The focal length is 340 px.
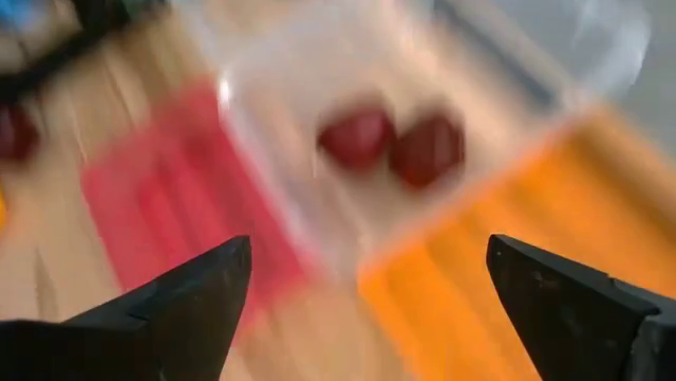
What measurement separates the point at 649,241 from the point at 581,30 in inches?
8.49

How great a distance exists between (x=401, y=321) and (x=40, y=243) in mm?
480

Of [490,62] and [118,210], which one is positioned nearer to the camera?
[490,62]

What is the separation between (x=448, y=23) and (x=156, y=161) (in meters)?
0.402

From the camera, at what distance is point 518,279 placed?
9.1 centimetres

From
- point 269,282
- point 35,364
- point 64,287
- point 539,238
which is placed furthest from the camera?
point 64,287

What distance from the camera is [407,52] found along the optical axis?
1.342ft

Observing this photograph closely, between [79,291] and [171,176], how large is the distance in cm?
17.9

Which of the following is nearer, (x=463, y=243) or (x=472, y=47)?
(x=463, y=243)

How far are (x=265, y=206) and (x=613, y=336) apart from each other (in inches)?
14.27

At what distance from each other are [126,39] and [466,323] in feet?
2.017

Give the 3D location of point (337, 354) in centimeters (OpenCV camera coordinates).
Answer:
(-0.7, 16.0, 33.6)

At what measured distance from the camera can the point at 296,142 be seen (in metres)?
0.411

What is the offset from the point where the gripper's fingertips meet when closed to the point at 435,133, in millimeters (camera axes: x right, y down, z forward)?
(68, -68, 189)

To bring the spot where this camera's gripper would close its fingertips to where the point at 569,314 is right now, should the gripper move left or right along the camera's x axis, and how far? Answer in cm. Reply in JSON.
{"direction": "right", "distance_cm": 3.8}

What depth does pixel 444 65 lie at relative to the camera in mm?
394

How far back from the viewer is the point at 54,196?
47.0 centimetres

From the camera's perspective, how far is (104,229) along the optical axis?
1.420ft

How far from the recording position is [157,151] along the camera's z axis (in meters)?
0.441

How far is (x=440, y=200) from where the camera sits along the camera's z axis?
0.344m

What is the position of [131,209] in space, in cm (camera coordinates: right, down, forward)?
(-27.3, 2.3, 43.4)

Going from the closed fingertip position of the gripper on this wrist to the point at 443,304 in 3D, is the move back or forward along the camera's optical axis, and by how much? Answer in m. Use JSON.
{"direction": "forward", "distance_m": 0.217}

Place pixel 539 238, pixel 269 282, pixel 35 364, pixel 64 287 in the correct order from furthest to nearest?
1. pixel 64 287
2. pixel 269 282
3. pixel 539 238
4. pixel 35 364

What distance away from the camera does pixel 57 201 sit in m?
0.466

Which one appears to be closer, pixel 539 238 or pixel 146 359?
pixel 146 359

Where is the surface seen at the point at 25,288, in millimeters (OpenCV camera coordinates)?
(-411, 125, 437)

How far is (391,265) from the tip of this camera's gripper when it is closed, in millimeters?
246
